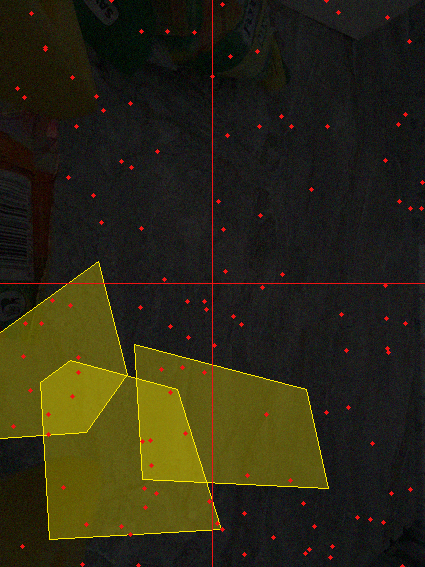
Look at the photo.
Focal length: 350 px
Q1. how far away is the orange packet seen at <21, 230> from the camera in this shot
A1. about 11.7 cm

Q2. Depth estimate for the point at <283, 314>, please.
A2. about 23.4 cm

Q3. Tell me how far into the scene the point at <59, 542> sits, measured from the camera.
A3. about 6.7 cm

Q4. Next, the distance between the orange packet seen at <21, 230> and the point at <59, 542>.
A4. about 9.2 cm

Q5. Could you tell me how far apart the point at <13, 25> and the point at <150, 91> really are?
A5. about 12.5 cm

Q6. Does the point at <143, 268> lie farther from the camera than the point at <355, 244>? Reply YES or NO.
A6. NO

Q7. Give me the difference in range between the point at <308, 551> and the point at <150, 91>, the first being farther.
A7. about 7.0 cm

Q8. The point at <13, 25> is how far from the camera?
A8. about 6.3 cm

